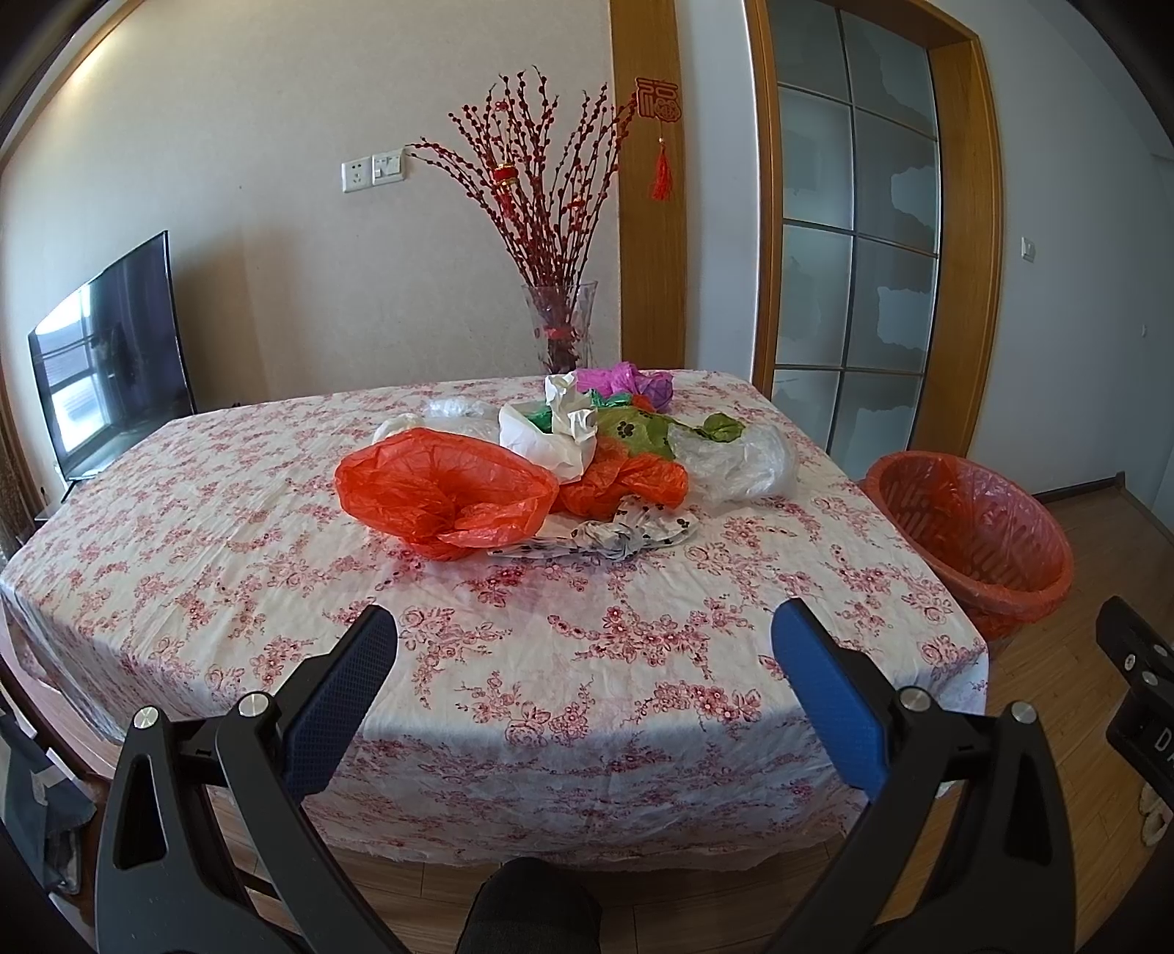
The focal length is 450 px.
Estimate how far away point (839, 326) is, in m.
1.381
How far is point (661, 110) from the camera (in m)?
0.431
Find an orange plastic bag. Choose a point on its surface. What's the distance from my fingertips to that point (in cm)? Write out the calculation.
Where the fingertips would meet: at (585, 595), depth ≈ 13.1 cm
Orange plastic bag: at (454, 494), depth ≈ 31.1 cm
Ahead = object depth − fingertip depth = 31.1 − 13.1 = 18.0 cm
Right of the fingertips ≈ -9.2 cm
Down from the fingertips ≈ -2.2 cm
Distance = √(ahead² + right² + down²) = √(18.0² + (-9.2)² + (-2.2)²) = 20.3 cm
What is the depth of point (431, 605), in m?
0.275
